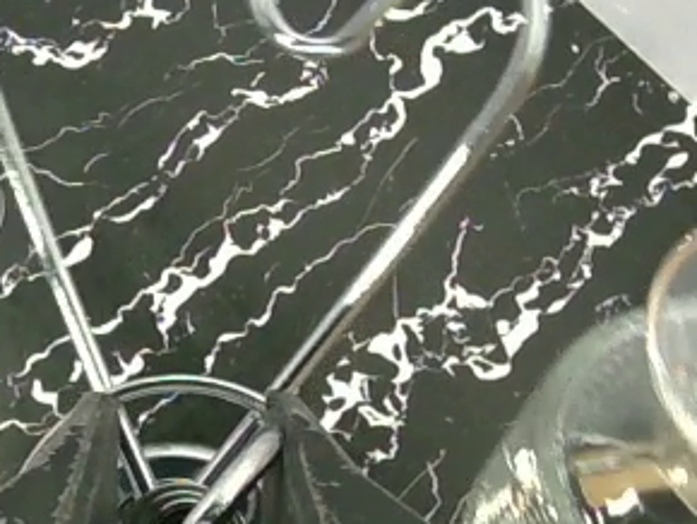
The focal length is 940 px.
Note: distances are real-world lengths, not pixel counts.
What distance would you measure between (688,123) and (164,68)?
308mm

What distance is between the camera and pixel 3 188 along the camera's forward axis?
498 millimetres

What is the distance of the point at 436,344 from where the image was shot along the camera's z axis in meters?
0.51

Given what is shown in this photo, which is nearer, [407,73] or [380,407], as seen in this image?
[380,407]

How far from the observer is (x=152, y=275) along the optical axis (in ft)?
1.63

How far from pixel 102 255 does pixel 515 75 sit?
0.857 feet

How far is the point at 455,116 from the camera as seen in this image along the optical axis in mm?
562

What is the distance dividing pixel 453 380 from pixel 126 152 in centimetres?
21.7

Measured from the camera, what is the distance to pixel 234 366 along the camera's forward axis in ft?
1.59

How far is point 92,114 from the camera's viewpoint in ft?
1.72

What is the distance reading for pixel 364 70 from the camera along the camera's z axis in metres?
0.56

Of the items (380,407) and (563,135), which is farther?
(563,135)

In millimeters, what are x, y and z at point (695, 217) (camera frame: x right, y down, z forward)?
(192, -24, 563)

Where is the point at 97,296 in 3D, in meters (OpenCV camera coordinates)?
(-0.133, 0.018, 0.486)

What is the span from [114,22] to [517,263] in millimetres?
271

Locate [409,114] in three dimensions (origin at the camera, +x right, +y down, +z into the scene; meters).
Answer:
(0.034, -0.085, 0.558)

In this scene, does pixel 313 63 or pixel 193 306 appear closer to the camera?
pixel 193 306

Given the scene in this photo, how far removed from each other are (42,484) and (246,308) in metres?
0.40

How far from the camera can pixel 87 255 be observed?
493 millimetres

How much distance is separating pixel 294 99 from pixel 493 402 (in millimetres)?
203

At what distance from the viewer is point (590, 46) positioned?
59.6cm
